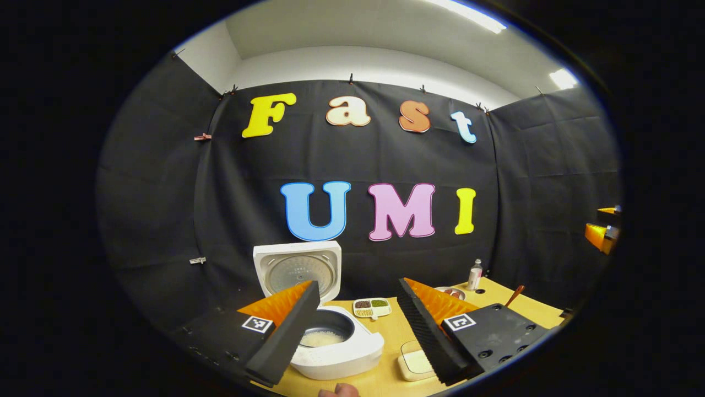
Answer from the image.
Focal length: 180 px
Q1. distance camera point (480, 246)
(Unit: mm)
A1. ~894 mm

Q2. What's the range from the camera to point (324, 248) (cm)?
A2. ~44.0 cm

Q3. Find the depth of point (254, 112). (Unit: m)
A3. ~0.775 m

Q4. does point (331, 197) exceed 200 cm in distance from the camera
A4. no

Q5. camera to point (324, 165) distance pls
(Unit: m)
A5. ~0.823 m

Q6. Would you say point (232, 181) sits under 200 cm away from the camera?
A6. yes

